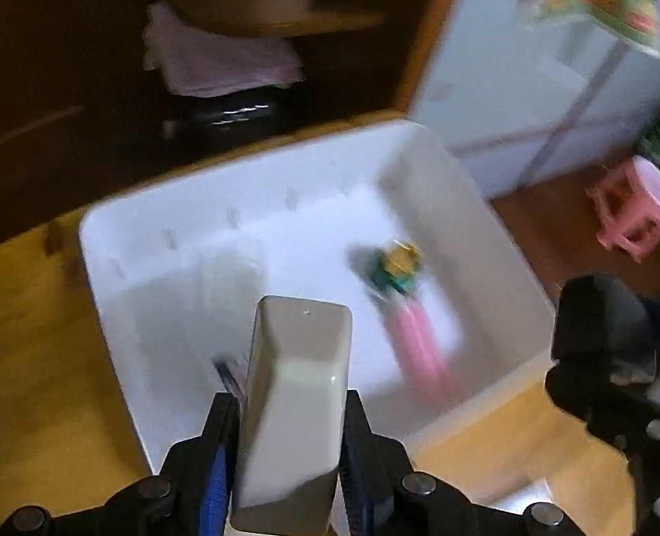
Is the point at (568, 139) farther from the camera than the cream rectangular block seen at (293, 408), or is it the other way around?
The more distant is the point at (568, 139).
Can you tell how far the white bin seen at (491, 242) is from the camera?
Approximately 35.5 cm.
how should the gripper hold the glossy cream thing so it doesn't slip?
keep a firm, even grip on both of its long sides, since the surface looks smooth.
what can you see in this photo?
a black gripper holding a cream object, a white bin with a pink item in it, a wooden surface, a folded cloth and a pink stool.
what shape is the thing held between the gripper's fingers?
a long rectangle with rounded corners
